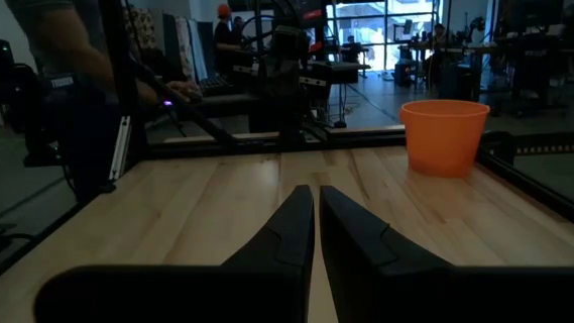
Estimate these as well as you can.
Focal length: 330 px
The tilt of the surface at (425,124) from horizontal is 82°.
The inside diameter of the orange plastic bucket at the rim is 127 millimeters.
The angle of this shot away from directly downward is 68°.
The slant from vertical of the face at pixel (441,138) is 7°.
